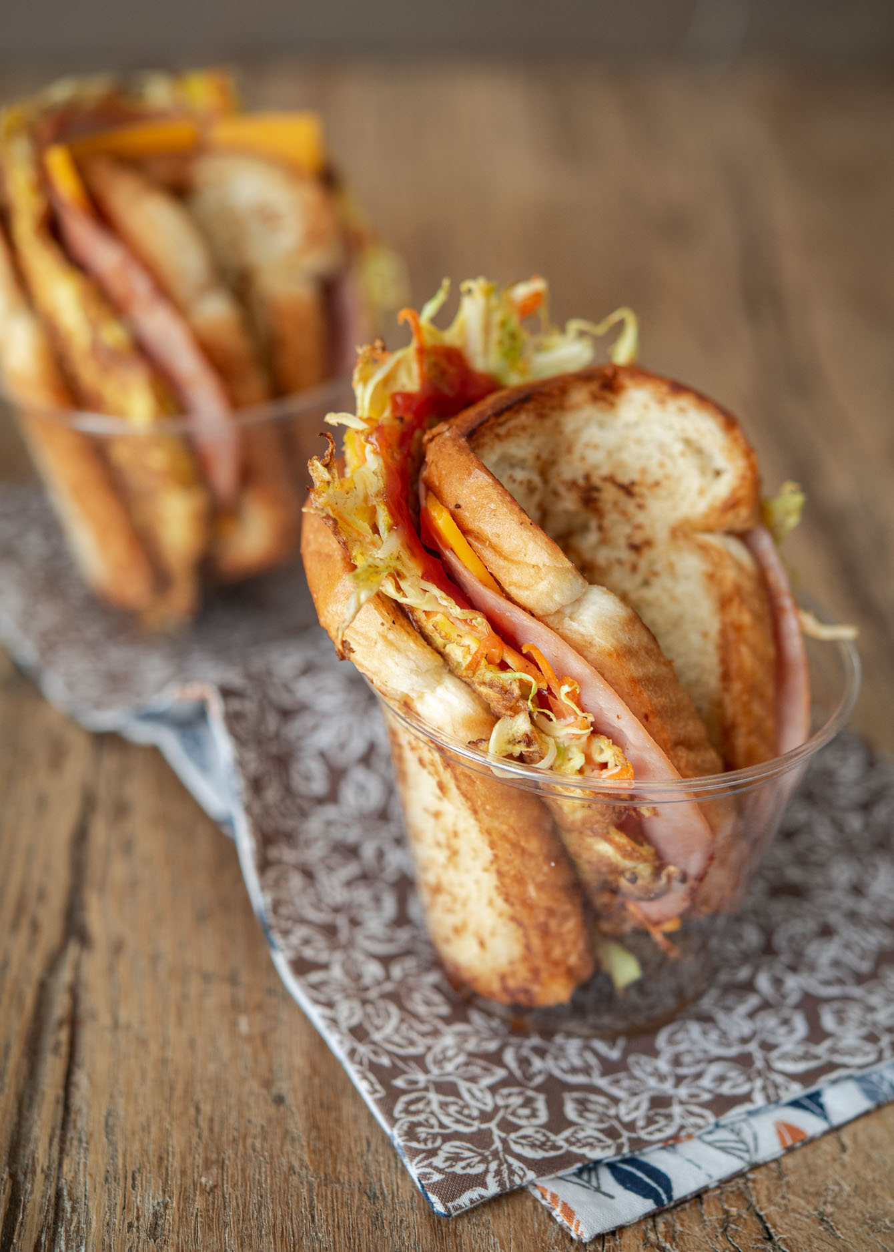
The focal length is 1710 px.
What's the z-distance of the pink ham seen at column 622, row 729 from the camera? 0.304 m
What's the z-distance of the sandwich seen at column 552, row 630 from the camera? 0.303 m
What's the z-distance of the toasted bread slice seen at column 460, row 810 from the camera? 0.330 m
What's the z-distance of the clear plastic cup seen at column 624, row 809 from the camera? 0.313 m
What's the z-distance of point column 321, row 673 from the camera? 0.433 m
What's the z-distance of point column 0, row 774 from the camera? 0.419 m
